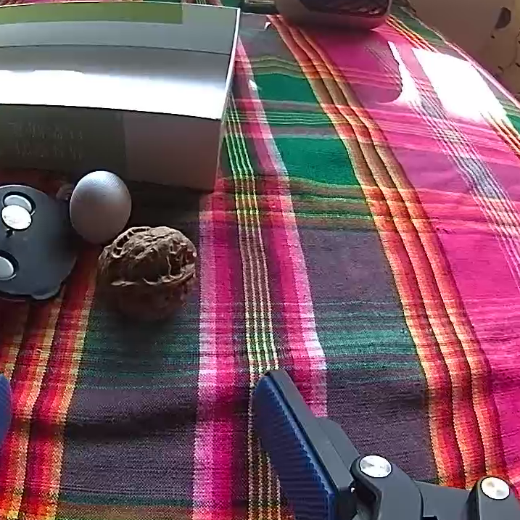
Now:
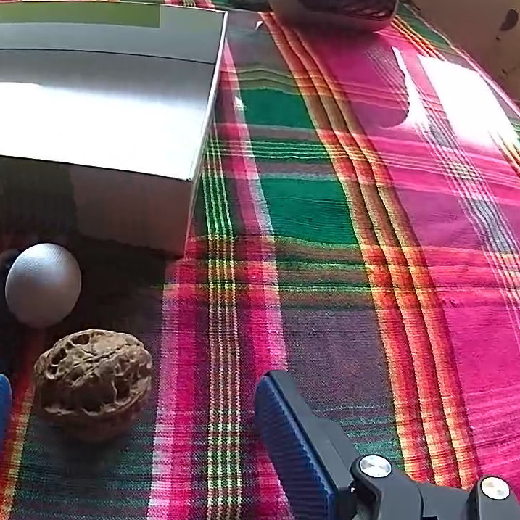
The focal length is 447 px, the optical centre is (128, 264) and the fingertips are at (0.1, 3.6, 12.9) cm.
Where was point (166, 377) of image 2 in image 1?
[206, 277]
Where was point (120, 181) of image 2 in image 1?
[164, 125]
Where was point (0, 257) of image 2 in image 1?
[59, 190]
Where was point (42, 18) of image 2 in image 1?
[75, 17]
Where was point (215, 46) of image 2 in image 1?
[230, 38]
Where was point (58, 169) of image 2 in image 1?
[112, 115]
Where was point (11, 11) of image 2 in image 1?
[47, 11]
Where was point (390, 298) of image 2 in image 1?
[390, 224]
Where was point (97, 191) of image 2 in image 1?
[143, 136]
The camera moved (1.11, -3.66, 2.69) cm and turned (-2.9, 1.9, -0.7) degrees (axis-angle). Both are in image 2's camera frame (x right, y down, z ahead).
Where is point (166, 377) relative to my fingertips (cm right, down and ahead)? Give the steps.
In image 1: (206, 277)
Lens distortion: small
Without the rotation = (206, 277) rotated by (2.9, -1.9, 0.7) degrees = (191, 255)
Shift in y = 255 - 377 = -122 px
Pixels from centre = 255 - 264 = -9 px
Depth = (focal length · move down - pixels from centre · move ahead) / shift = (447 · (-3.66) - (-9) · 2.69) / (-122) = (-1636.02 - (-24.21)) / (-122) = -1611.81 / (-122) = 13.2 cm
Right of the camera = (x - centre x) · depth / focal length = (166 - 128) · 13.2 / 447 = 1.1 cm
Down from the camera = (y - centre y) · depth / focal length = (377 - 264) · 13.2 / 447 = 3.3 cm
From the fingertips = (right, down, depth) - fingertips = (1.1, 3.3, 13.2) - (0.1, 3.6, 12.9) = (1.0, -0.3, 0.3) cm
Is that point where the fingertips would close? yes
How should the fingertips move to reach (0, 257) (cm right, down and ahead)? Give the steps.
In image 1: (59, 190)
Lens distortion: small
Without the rotation = (59, 190) rotated by (2.9, -1.9, 0.7) degrees = (44, 165)
Shift in y = 165 - 257 = -92 px
Pixels from centre = 165 - 264 = -99 px
Depth = (focal length · move down - pixels from centre · move ahead) / shift = (447 · (-3.66) - (-99) · 2.69) / (-92) = (-1636.02 - (-266.31)) / (-92) = -1369.71 / (-92) = 14.9 cm
Right of the camera = (x - centre x) · depth / focal length = (0 - 128) · 14.9 / 447 = -4.3 cm
Down from the camera = (y - centre y) · depth / focal length = (257 - 264) · 14.9 / 447 = -0.2 cm
From the fingertips = (right, down, depth) - fingertips = (-4.3, -0.2, 14.9) - (0.1, 3.6, 12.9) = (-4.4, -3.8, 2.0) cm
Is that point where the fingertips would close? no
